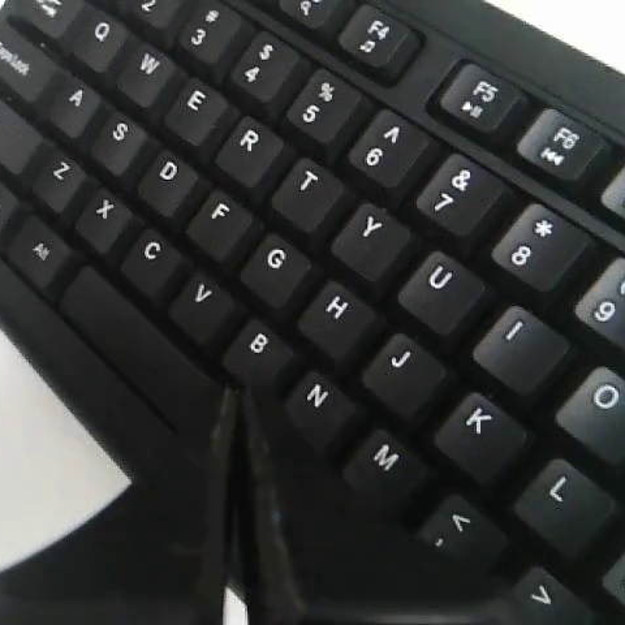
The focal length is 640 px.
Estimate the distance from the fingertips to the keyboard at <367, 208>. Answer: The gap is 66 mm.
